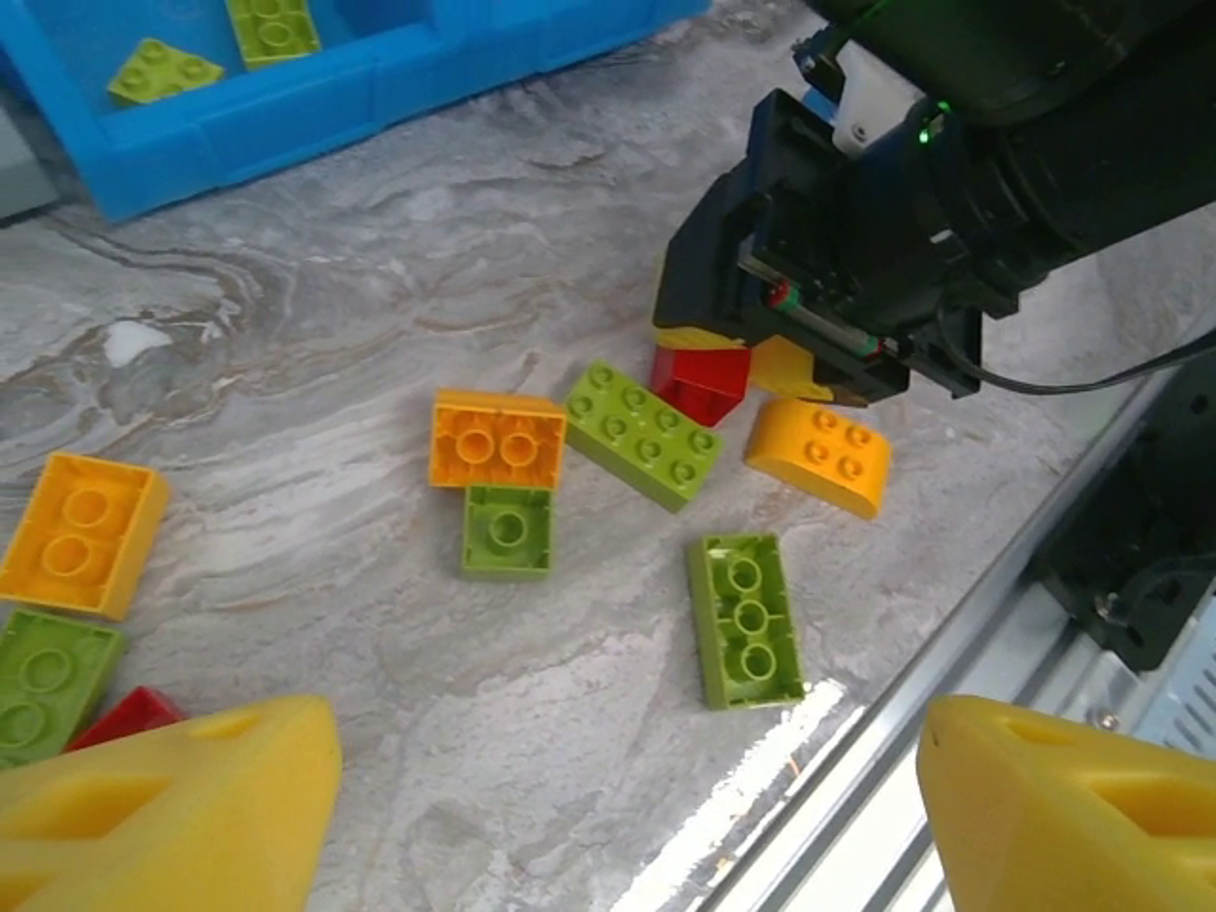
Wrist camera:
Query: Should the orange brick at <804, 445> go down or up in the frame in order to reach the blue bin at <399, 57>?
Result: up
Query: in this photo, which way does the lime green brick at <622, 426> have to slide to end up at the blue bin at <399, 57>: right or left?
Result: left
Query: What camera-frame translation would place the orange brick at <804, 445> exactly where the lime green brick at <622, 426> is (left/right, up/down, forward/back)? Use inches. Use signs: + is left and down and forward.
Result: (3.0, -0.3, -0.8)
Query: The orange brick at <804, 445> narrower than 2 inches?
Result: yes
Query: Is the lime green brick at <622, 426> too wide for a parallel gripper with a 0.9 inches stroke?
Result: yes
